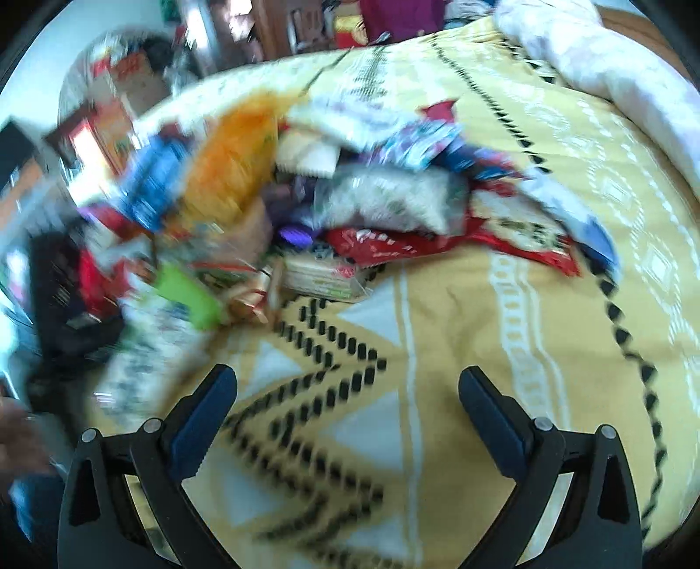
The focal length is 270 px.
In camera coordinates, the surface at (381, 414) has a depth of 11.4 cm.
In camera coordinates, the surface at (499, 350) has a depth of 12.4 cm.
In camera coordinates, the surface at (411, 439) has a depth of 10.4 cm.
